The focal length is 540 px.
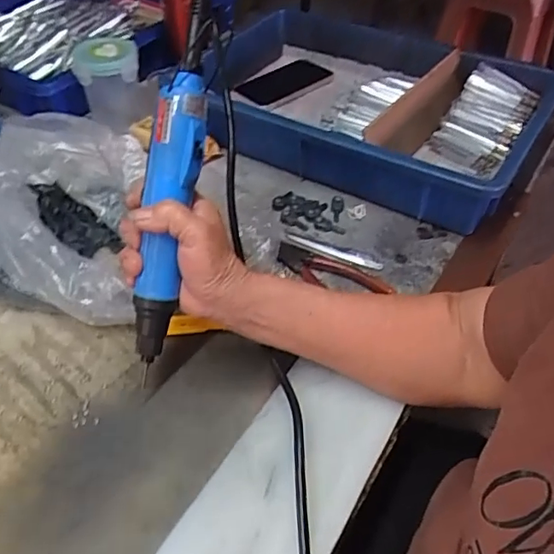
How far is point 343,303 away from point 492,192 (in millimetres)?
201

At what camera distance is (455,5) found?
1355mm

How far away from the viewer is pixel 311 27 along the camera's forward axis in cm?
74.7

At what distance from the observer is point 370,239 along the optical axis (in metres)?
0.55

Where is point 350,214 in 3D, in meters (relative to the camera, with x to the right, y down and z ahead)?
(0.078, -0.066, 0.578)

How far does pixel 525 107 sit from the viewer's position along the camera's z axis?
62.9cm

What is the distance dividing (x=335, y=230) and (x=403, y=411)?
0.21m

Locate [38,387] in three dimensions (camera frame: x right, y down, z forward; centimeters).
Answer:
(-19.6, 9.0, 44.4)

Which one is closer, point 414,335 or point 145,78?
point 414,335

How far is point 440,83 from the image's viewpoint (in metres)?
0.63

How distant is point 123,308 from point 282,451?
0.599ft

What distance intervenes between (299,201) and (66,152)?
0.24m

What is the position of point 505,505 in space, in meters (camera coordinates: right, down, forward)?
(0.117, 0.117, 0.279)

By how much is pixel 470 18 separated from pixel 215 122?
3.638ft

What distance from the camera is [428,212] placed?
0.56m

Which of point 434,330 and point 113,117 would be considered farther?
point 113,117

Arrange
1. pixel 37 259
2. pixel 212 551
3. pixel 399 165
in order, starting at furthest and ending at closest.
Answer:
pixel 399 165 → pixel 37 259 → pixel 212 551

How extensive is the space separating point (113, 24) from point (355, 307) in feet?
1.92

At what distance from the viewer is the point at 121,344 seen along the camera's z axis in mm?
471

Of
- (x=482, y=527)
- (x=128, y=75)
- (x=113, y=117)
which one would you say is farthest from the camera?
(x=113, y=117)

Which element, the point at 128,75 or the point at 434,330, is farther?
the point at 128,75

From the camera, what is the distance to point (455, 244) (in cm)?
54.7

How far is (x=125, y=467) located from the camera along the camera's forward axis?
39.8 centimetres
